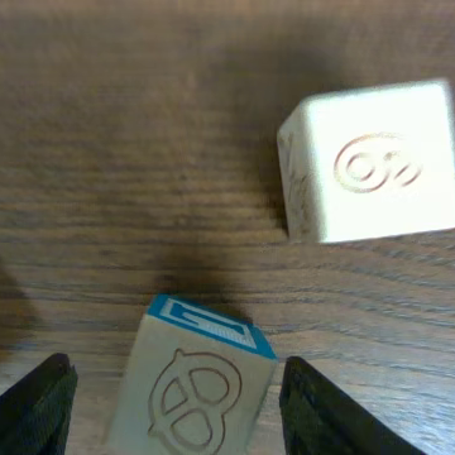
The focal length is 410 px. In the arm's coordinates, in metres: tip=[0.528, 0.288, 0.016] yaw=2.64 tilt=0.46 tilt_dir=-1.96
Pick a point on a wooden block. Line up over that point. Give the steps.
Wooden block: pixel (201, 362)
Going straight down, the gripper lands at: (173, 376)
Offset right in the picture ≈ 0.007 m
Offset up in the picture ≈ 0.005 m
Picture right, in the arm's axes = (cos(yaw), sin(yaw)) = (cos(2.64), sin(2.64)) = (-0.877, 0.481)
Picture up, in the arm's axes = (-sin(yaw), cos(yaw)) = (-0.481, -0.877)
Move = offset right × picture right + offset up × picture up = 0.007 × (-0.877, 0.481) + 0.005 × (-0.481, -0.877) = (-0.009, -0.001) m
Target = tip + move = (0.528, 0.288) + (-0.009, -0.001) = (0.519, 0.287) m
Distance to move = √((-0.009)² + (-0.001)²) = 0.009 m
Already lined up (within 0.02 m)? 0.009 < 0.02, so yes
